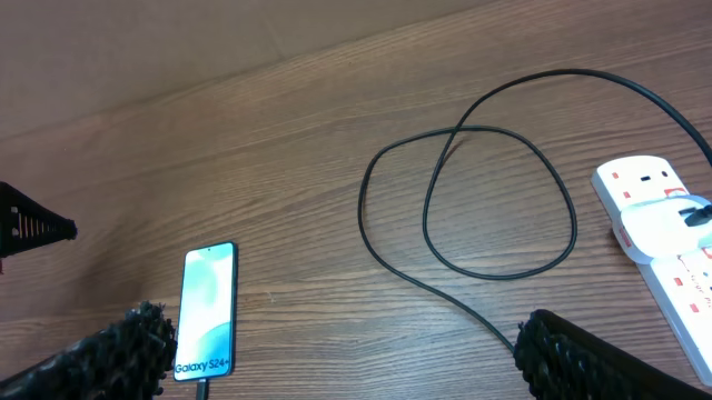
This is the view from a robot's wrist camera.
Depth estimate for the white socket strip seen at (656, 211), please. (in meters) 0.303
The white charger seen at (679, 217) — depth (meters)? 0.295
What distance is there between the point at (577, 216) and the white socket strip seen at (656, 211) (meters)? 0.073
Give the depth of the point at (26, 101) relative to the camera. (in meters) 0.654
